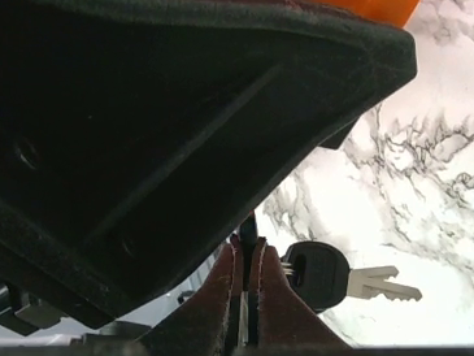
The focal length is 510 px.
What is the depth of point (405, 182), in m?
0.30
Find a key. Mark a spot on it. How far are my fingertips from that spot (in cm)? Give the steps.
Where the fingertips would meet: pixel (252, 260), depth ≈ 14.9 cm
Key: pixel (317, 268), depth ≈ 16.9 cm
Ahead = object depth − fingertip depth = 16.9 − 14.9 = 2.0 cm
Right of the fingertips ≈ 2.1 cm
Down from the fingertips ≈ 0.5 cm
Total distance = √(ahead² + right² + down²) = √(2.0² + 2.1² + 0.5²) = 2.9 cm
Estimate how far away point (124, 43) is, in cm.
7.4
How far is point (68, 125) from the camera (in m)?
0.08
